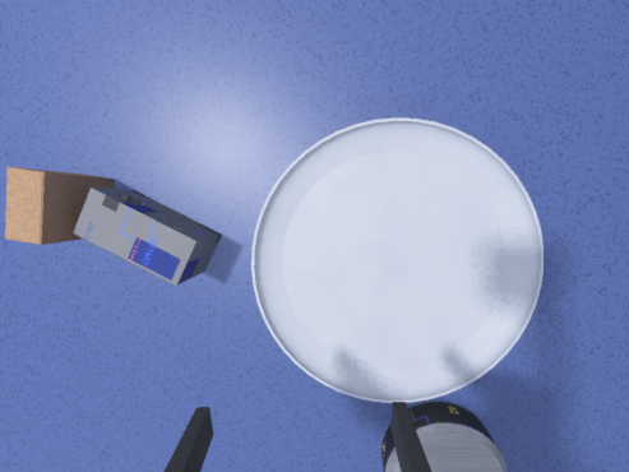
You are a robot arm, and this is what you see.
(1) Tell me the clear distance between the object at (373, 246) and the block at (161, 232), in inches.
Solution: about 1.1 inches
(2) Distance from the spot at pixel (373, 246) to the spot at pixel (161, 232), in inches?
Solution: about 5.6 inches
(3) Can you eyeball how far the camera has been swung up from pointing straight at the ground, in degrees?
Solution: about 8°
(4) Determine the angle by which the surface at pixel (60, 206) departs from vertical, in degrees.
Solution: about 0°
